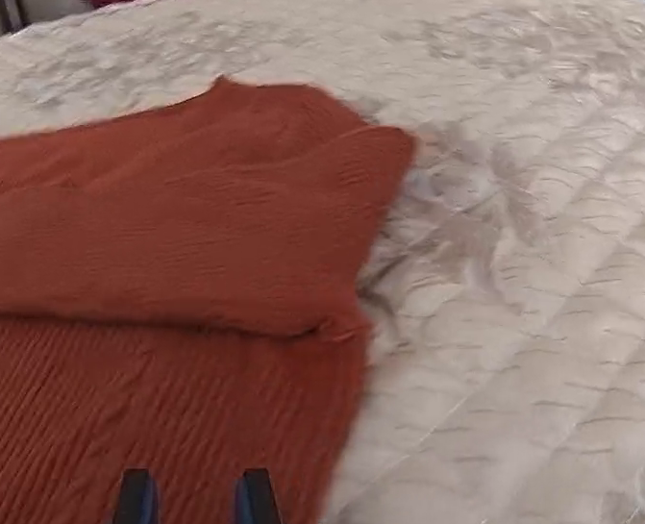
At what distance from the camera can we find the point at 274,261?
186 mm

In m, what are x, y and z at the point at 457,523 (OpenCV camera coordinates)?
(0.034, 0.059, 0.128)

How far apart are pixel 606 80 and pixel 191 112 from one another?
226mm

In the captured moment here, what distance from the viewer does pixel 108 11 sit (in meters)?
0.551

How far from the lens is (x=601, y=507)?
0.414 ft

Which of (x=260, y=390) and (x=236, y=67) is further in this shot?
(x=236, y=67)

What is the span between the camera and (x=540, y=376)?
0.158 m

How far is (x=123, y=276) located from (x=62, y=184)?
0.096 metres

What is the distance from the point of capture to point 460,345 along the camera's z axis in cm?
17.0

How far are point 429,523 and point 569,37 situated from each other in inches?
12.91

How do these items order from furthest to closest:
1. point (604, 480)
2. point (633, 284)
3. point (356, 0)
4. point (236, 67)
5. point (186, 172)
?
point (356, 0), point (236, 67), point (186, 172), point (633, 284), point (604, 480)

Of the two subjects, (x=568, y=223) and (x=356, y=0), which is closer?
(x=568, y=223)

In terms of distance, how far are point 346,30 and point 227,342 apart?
0.280 meters

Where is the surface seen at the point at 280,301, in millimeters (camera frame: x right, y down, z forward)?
(-12, 11, 172)

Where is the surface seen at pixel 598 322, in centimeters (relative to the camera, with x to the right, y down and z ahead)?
(8.7, 1.6, 17.0)

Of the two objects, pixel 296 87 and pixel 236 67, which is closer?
pixel 296 87

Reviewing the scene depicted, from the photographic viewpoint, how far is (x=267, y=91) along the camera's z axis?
11.30 inches

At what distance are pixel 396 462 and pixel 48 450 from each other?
94 mm

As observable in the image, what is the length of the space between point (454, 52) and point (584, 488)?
0.882 ft

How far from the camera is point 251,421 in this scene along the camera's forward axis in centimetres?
14.6

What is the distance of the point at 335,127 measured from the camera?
0.250 meters

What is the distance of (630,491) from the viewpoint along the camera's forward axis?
0.127 meters

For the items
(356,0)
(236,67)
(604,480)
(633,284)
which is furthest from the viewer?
(356,0)
